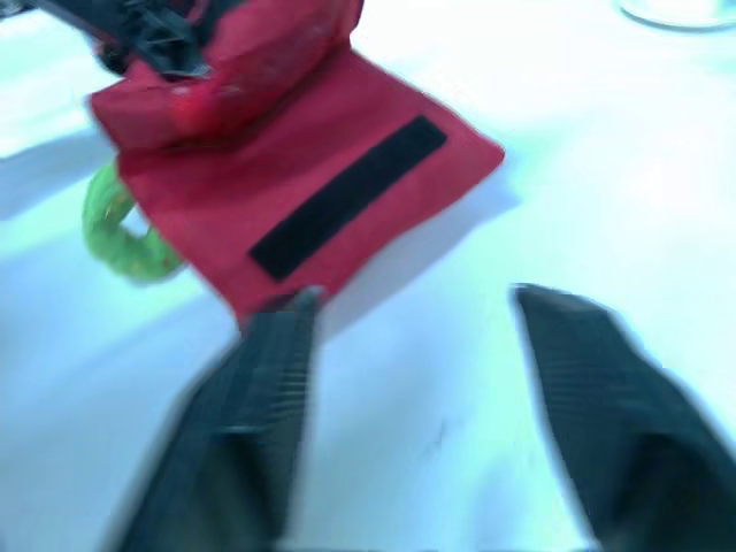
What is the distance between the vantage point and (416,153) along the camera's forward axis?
0.784 ft

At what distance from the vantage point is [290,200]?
224 mm

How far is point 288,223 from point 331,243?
24 millimetres

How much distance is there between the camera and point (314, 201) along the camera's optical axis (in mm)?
223

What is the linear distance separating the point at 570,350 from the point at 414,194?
0.552 ft

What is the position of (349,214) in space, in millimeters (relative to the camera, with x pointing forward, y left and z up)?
(222, 10, 29)

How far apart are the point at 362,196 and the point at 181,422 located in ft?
0.579

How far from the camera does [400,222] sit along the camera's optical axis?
0.762 ft

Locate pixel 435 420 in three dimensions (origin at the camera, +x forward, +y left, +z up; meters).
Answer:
(0.186, -0.027, -0.061)

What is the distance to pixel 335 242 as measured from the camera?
21.7 centimetres

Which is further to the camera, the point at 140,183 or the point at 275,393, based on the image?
the point at 140,183

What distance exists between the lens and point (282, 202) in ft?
0.734

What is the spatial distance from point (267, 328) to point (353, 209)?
0.153 m

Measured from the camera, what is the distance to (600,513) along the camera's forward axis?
6.9 centimetres

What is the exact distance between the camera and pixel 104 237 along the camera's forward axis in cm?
26.2

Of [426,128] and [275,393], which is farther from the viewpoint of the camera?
[426,128]

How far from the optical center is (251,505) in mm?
64

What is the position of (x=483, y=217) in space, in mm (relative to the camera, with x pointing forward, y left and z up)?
(269, -68, 33)

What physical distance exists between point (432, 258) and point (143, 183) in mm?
158
